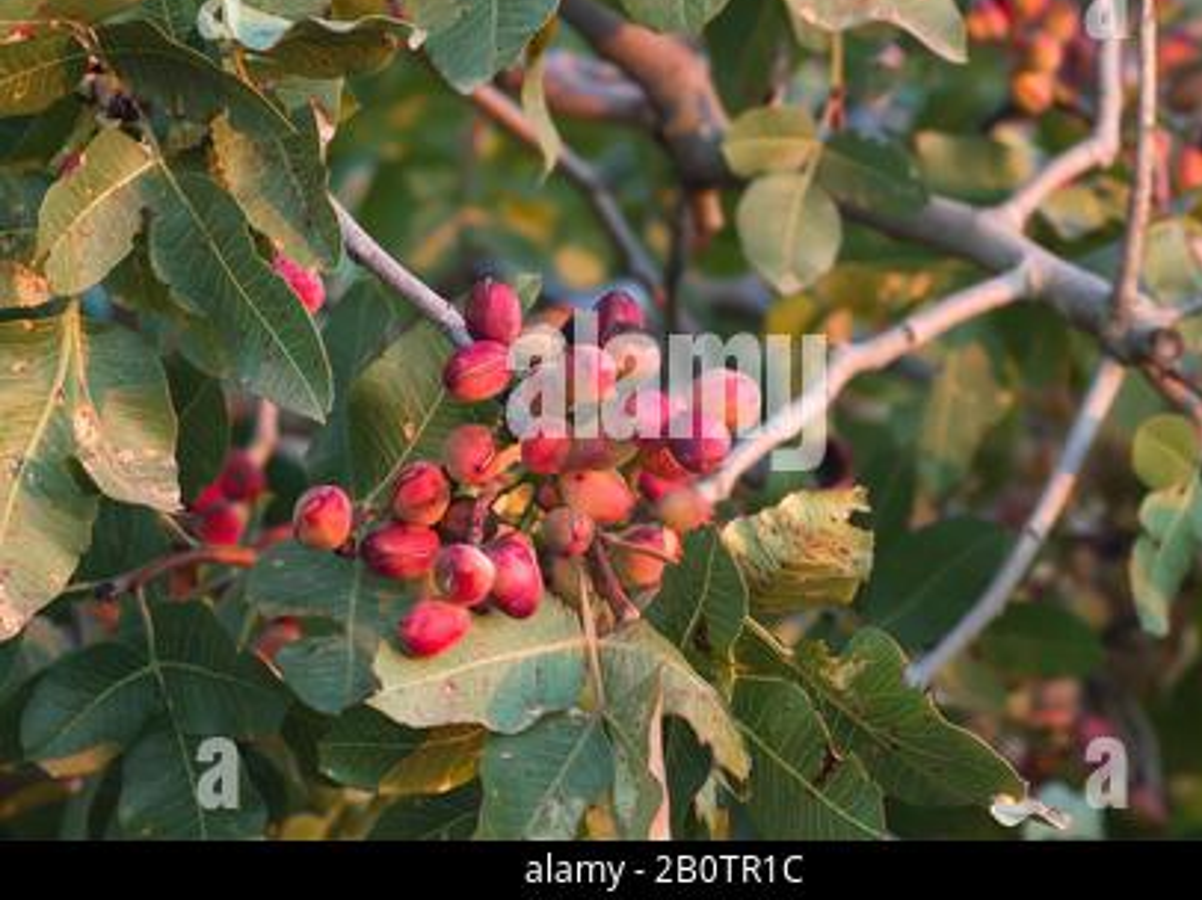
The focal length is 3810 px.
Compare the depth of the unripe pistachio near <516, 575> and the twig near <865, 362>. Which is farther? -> the twig
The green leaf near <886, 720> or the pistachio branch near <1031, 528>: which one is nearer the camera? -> the green leaf
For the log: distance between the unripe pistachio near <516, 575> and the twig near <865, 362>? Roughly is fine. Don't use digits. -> twenty-nine centimetres
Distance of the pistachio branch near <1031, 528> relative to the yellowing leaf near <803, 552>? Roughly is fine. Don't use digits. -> twenty-four centimetres
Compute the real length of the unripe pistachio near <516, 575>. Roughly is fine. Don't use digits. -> two centimetres
